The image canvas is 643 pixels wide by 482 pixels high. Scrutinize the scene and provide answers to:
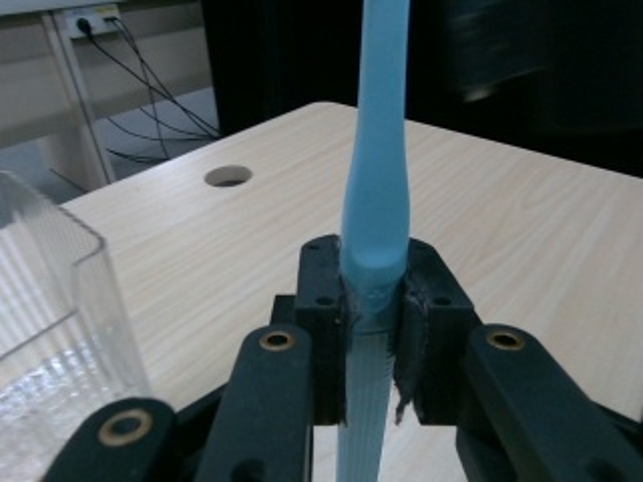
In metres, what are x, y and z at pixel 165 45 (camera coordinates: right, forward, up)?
(-0.566, 1.583, 0.714)

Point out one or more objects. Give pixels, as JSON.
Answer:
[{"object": "clear box", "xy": [3, 302]}]

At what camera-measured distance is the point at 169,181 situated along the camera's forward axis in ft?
1.48

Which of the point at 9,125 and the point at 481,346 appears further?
the point at 9,125

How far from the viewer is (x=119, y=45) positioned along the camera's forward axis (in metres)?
1.47

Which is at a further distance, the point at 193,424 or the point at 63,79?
the point at 63,79

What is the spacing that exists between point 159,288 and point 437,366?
0.896 ft

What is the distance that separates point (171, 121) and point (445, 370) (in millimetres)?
1911

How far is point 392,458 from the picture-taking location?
0.21m

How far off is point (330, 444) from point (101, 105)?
5.338ft

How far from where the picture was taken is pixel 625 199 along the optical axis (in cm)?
40.6

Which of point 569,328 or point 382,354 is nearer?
point 382,354

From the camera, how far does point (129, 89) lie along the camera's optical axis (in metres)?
1.57

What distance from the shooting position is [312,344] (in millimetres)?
70

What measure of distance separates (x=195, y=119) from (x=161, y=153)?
25.1cm

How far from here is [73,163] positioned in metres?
1.73

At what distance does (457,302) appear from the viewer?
0.07 metres

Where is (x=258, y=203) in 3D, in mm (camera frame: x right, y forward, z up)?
(-59, 410, 35)
